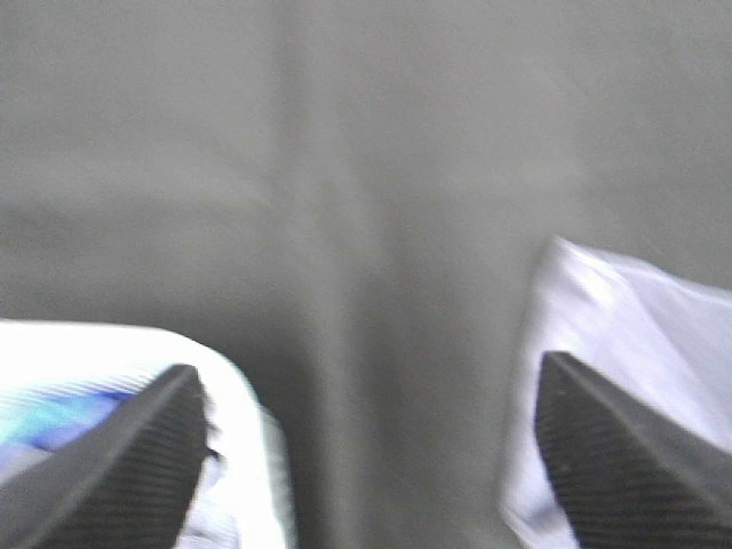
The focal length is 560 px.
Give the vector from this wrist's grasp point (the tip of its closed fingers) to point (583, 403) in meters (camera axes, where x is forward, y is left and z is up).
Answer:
(-0.024, -0.038, 0.006)

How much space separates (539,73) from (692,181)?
171 millimetres

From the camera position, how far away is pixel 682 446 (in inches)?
3.19

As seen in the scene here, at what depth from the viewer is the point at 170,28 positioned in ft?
1.862

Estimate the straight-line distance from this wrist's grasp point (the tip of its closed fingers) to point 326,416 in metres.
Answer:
0.345

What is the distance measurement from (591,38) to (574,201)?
7.06 inches

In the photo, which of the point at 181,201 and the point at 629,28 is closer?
the point at 181,201

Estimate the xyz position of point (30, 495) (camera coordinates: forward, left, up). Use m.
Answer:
(0.072, 0.042, -0.031)

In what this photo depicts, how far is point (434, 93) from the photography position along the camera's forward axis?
0.545m

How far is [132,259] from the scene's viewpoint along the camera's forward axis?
1.610ft

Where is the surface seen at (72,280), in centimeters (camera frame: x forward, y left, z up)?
(48.4, 24.8, -2.6)

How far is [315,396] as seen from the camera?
0.455 m

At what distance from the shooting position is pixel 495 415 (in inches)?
17.77

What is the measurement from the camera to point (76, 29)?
1.859ft

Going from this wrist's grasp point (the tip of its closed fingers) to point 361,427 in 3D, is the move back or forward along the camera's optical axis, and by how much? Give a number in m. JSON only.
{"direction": "forward", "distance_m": 0.327}

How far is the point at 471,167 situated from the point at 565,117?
10.5 cm

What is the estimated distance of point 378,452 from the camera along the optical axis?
0.442m

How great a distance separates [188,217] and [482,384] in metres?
0.291

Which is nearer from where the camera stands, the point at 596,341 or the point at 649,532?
the point at 649,532

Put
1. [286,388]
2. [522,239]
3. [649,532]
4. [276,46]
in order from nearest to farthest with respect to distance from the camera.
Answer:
[649,532], [286,388], [522,239], [276,46]

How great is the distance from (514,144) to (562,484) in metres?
0.454

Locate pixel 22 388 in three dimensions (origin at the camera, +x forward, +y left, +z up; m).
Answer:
(0.369, 0.221, -0.090)

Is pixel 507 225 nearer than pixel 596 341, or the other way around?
pixel 596 341

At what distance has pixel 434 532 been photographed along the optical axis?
16.70 inches

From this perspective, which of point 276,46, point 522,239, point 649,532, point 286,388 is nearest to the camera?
point 649,532

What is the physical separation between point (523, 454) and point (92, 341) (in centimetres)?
32.2

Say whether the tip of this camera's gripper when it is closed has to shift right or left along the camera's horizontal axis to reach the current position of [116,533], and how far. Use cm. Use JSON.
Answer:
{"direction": "left", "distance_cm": 3.5}
